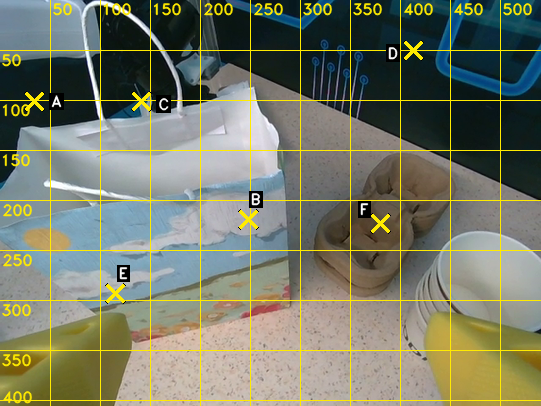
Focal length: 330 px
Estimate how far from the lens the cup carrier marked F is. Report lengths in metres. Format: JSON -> {"value_m": 0.425}
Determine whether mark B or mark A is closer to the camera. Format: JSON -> {"value": "mark B"}
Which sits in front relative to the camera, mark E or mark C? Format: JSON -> {"value": "mark E"}
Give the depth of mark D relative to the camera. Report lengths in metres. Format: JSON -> {"value_m": 0.512}
